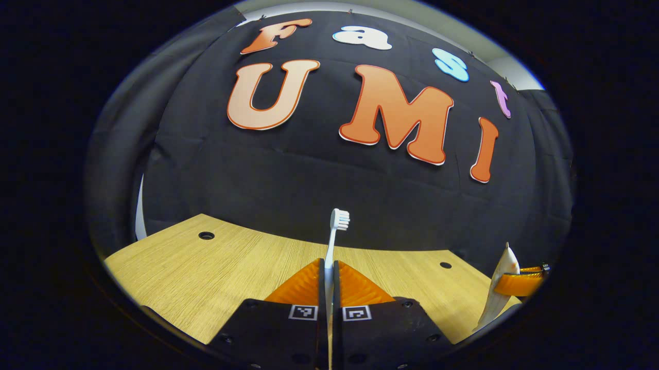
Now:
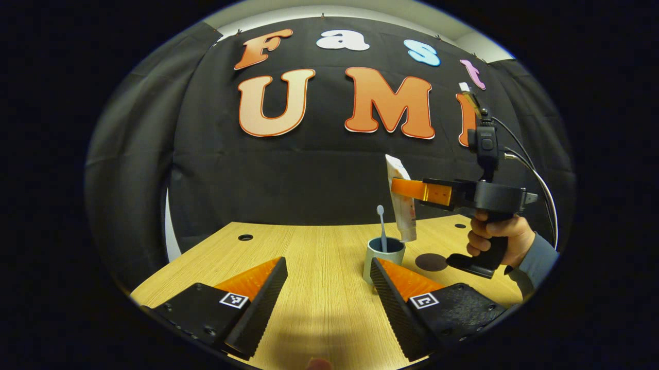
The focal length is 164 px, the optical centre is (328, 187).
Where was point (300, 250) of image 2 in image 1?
[257, 264]
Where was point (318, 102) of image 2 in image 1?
[315, 99]
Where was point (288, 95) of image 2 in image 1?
[283, 86]
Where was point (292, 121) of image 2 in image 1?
[279, 116]
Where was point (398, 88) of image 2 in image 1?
[414, 97]
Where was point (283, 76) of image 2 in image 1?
[284, 65]
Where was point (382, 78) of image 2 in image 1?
[398, 83]
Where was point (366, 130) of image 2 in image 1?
[363, 141]
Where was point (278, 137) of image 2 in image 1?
[262, 132]
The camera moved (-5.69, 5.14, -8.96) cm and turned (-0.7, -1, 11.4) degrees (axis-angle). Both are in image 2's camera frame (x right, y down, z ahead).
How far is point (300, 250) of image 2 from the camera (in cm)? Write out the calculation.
In image 1: (257, 264)
Lens distortion: too large to triangulate
Estimated depth ≈ 47.5 cm
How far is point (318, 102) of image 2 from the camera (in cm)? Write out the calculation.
In image 1: (315, 99)
Lens distortion: too large to triangulate
Estimated depth ≈ 53.5 cm
